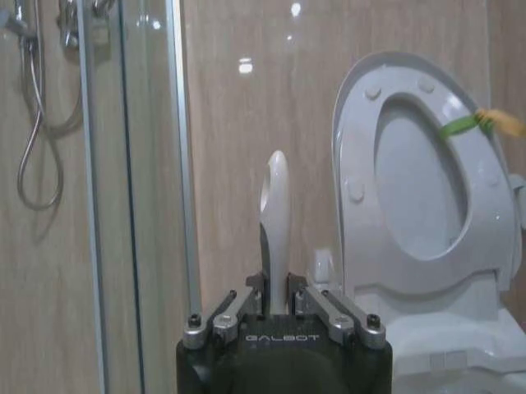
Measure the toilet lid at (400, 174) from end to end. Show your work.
Actual span ~ 37.4 cm
Opposite edges: (335, 181), (503, 165)
Apparent span = sqrt((503 - 335)**2 + (181 - 165)**2) = 169 px
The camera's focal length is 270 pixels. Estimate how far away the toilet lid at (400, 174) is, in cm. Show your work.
Distance = focal length * actual span / apparent span = 270 * 37.4 / 169 = 59.8 cm
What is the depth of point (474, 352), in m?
0.579
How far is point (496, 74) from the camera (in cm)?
96.7
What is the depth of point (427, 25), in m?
0.969
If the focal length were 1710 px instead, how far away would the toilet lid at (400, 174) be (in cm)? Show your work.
Distance = focal length * actual span / apparent span = 1710 * 37.4 / 169 = 378.4 cm
